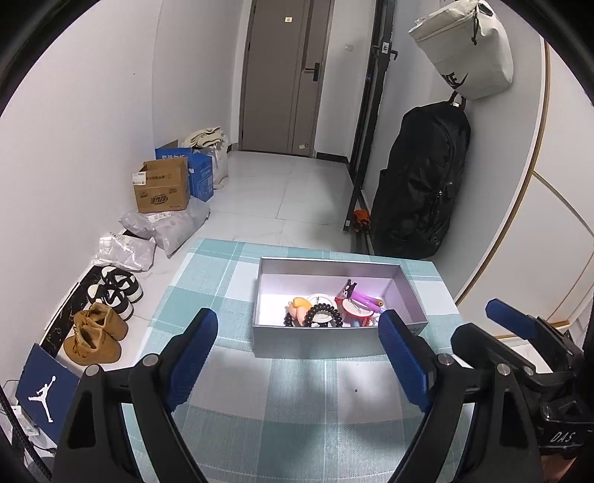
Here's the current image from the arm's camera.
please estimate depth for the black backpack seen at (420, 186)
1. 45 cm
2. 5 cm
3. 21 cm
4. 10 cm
1
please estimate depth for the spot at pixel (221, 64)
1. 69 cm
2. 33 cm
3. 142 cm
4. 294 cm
3
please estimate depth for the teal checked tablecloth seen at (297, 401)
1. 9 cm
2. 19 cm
2
